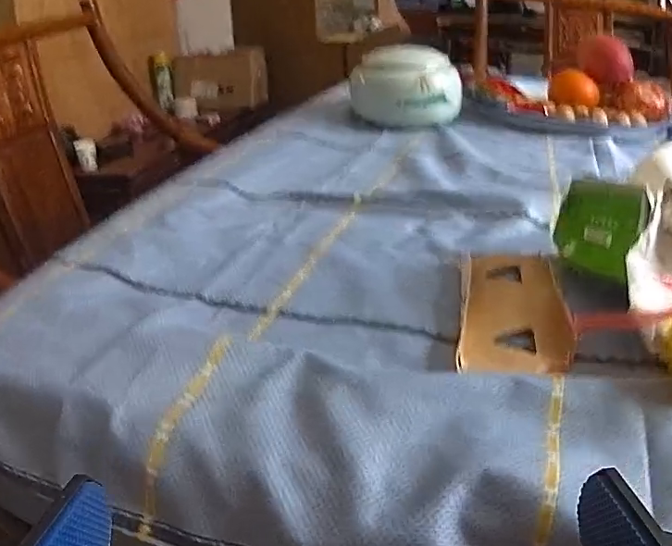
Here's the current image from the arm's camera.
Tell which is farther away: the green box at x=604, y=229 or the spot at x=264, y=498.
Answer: The green box at x=604, y=229.
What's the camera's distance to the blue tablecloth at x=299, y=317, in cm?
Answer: 32.4 centimeters.
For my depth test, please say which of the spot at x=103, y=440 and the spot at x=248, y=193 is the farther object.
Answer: The spot at x=248, y=193.
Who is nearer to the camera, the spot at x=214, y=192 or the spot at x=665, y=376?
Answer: The spot at x=665, y=376.
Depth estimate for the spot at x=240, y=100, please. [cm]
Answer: 244.5 centimeters.
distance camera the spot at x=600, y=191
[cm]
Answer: 32.2 centimeters.
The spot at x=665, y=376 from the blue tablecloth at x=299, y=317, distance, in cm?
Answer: 20.5 centimeters.
